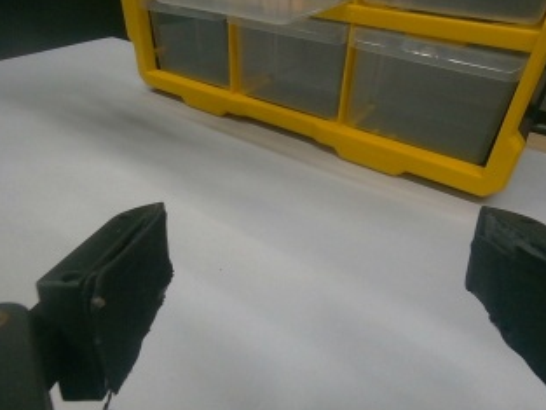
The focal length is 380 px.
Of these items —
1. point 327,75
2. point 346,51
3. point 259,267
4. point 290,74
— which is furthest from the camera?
point 290,74

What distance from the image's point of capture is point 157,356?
179 mm

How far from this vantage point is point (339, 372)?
174 mm

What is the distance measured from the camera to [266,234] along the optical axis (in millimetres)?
249

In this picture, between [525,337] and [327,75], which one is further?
[327,75]

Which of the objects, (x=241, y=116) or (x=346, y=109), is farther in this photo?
(x=241, y=116)

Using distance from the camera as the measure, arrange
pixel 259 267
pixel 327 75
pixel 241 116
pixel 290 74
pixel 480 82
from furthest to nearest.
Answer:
pixel 241 116, pixel 290 74, pixel 327 75, pixel 480 82, pixel 259 267

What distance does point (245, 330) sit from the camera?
19.1cm

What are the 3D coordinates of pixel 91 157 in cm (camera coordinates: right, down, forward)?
(-15.4, -4.0, 32.5)

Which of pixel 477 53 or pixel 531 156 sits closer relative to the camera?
pixel 477 53

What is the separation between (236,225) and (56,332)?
0.191 metres

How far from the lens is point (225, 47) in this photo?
0.366m

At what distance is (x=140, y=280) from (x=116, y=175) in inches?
9.69

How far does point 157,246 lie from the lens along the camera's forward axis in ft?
0.292

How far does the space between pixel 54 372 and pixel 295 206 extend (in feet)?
0.709

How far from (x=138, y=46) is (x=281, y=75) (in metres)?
0.187

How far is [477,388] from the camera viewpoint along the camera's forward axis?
0.551ft

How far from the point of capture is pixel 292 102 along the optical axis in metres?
0.351

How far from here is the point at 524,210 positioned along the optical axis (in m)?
0.277

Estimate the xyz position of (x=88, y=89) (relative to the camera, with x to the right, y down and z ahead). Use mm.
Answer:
(-219, -136, 451)

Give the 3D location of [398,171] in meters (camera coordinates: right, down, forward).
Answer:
(0.101, -0.027, 0.304)

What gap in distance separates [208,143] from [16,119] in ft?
0.669

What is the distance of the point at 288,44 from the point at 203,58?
0.360 ft
